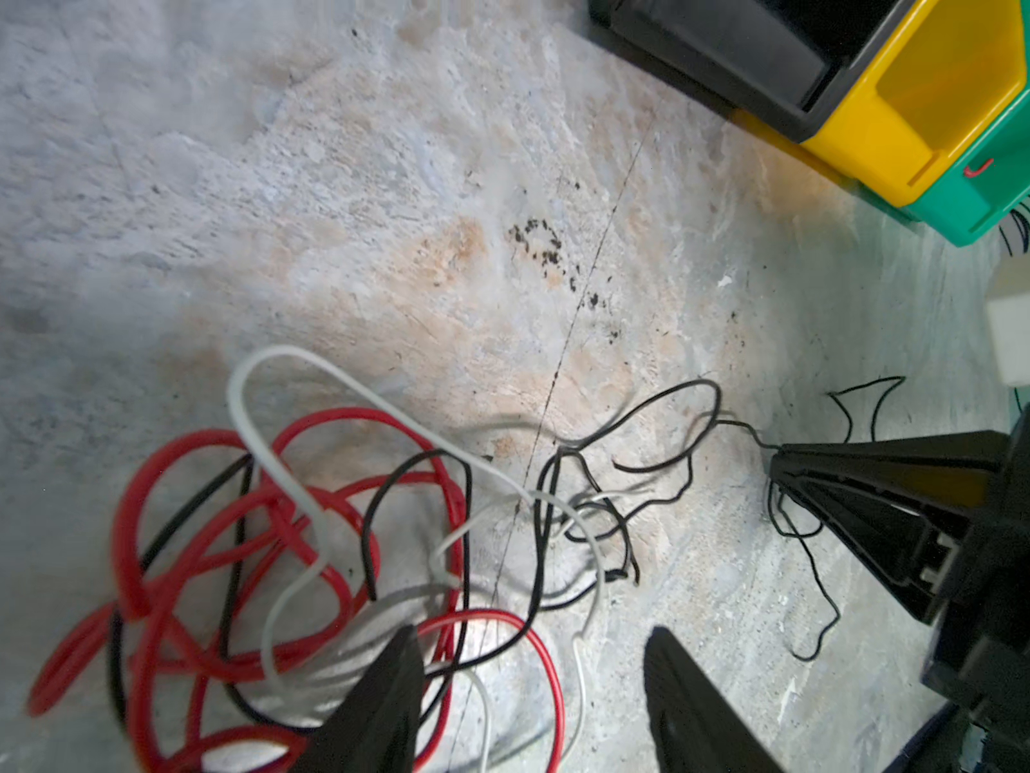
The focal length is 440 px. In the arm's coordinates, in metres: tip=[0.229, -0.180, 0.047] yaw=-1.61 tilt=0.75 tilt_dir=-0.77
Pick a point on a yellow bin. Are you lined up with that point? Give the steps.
Yellow bin: pixel (942, 78)
Spot straight below the gripper: (451, 588)
Error right in the picture: about 0.271 m
Error up in the picture: about 0.230 m
Picture right, in the arm's axes = (cos(yaw), sin(yaw)) = (cos(-1.61), sin(-1.61)) = (-0.039, -0.999)
Picture up, in the arm's axes = (-sin(yaw), cos(yaw)) = (0.999, -0.039)
Move = error right * picture right + error up * picture up = 0.271 * (-0.039, -0.999) + 0.230 * (0.999, -0.039) = (0.219, -0.280) m
New position = tip + move = (0.229, -0.180) + (0.219, -0.280) = (0.448, -0.460) m
Length of the move = sqrt(0.219^2 + (-0.280)^2) = 0.355 m
Lined up (within 0.02 m)? 0.355 >= 0.02, so no
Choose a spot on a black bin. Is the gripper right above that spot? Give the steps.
Black bin: pixel (779, 55)
Spot straight below the gripper: (451, 588)
Error right in the picture: about 0.116 m
Error up in the picture: about 0.181 m
Picture right, in the arm's axes = (cos(yaw), sin(yaw)) = (cos(-1.61), sin(-1.61)) = (-0.039, -0.999)
Picture up, in the arm's axes = (-sin(yaw), cos(yaw)) = (0.999, -0.039)
Move = error right * picture right + error up * picture up = 0.116 * (-0.039, -0.999) + 0.181 * (0.999, -0.039) = (0.176, -0.123) m
New position = tip + move = (0.229, -0.180) + (0.176, -0.123) = (0.405, -0.303) m
Length of the move = sqrt(0.176^2 + (-0.123)^2) = 0.215 m
Lined up (within 0.02 m)? 0.215 >= 0.02, so no
